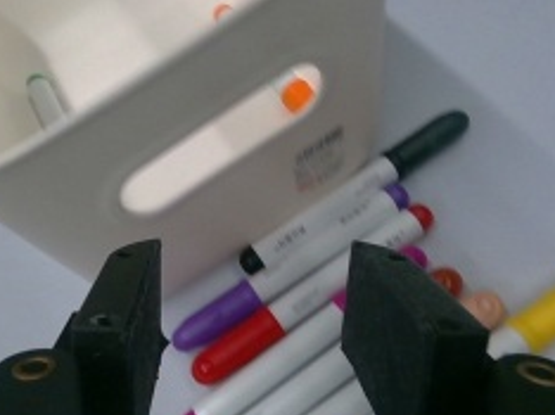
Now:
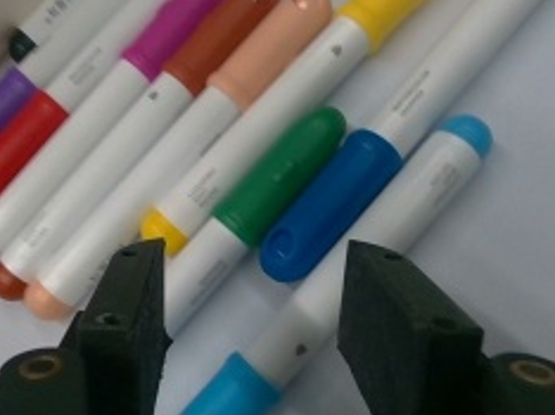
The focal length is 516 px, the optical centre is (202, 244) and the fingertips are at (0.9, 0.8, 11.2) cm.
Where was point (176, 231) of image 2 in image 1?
out of view
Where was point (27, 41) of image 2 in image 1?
[256, 259]
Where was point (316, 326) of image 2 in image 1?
out of view
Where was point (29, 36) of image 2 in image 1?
[260, 257]
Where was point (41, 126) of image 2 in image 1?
[262, 336]
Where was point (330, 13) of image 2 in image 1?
[502, 319]
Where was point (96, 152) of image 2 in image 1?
[305, 374]
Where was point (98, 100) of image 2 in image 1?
[309, 330]
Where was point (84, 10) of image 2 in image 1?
[306, 250]
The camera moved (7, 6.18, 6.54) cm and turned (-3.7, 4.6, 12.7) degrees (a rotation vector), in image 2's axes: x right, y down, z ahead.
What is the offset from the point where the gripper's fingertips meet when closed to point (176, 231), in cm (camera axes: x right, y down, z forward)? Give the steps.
Same point in image 1: out of view, so can't triangulate
Depth by eye ≈ 15.0 cm
Right of the camera = (x − centre x) × depth / focal length = (176 − 202) × 15.0 / 516 = -0.8 cm
Down from the camera = (y − centre y) × depth / focal length = (231 − 244) × 15.0 / 516 = -0.4 cm
Offset = (right, down, depth) − fingertips = (-0.8, -0.4, 15.0) − (0.9, 0.8, 11.2) = (-1.7, -1.2, 3.8) cm
Between the fingers? no
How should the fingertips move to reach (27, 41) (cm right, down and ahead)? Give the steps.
Same point in image 1: (256, 259)
Lens distortion: small
Without the rotation = (256, 259) rotated by (3.7, -4.6, -12.7) degrees = (213, 218)
Shift in x = 213 − 27 = 186 px
Pixels from centre = 213 − 202 = 11 px
Depth = (focal length × move right − pixels from centre × move ahead) / shift = (516 × 7 − 11 × 6.54) / 186 = (3612 − 71.94) / 186 = 3540.06 / 186 = 19.0 cm
Right of the camera = (x − centre x) × depth / focal length = (27 − 202) × 19.0 / 516 = -6.4 cm
Down from the camera = (y − centre y) × depth / focal length = (41 − 244) × 19.0 / 516 = -7.5 cm
Offset = (right, down, depth) − fingertips = (-6.4, -7.5, 19.0) − (0.9, 0.8, 11.2) = (-7.3, -8.3, 7.8) cm
Between the fingers? no
